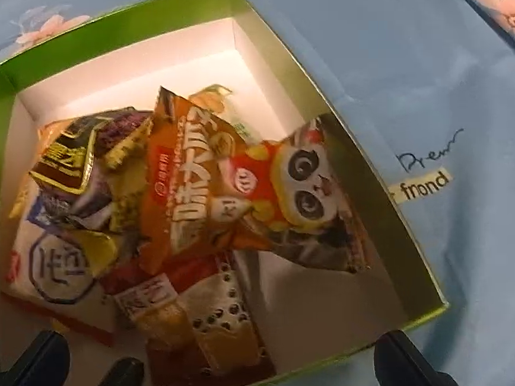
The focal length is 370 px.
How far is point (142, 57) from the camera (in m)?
0.274
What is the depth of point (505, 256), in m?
0.186
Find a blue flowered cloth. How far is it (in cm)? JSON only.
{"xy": [399, 28], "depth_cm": 29.5}
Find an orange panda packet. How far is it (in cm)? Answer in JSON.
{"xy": [218, 192], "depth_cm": 13.3}
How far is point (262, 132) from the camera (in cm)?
24.8
